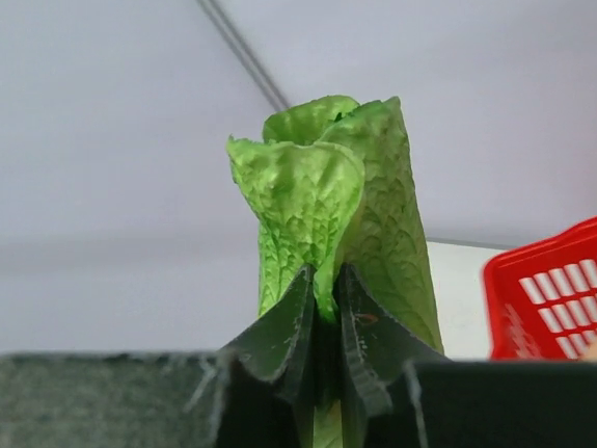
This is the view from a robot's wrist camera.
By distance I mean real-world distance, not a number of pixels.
point <54, 332> ↔ point <47, 312> distance - 4 cm
point <592, 242> or point <111, 110> farther away - point <111, 110>
point <575, 1> / point <111, 110> distance - 73 cm
depth reading for point <47, 312> - 78 cm
depth of point <575, 1> - 50 cm
